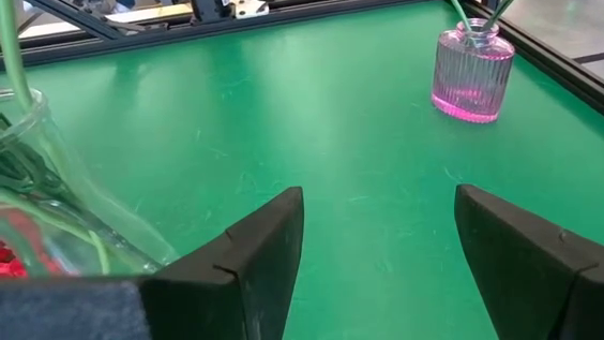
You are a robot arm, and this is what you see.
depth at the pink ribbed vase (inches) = 12
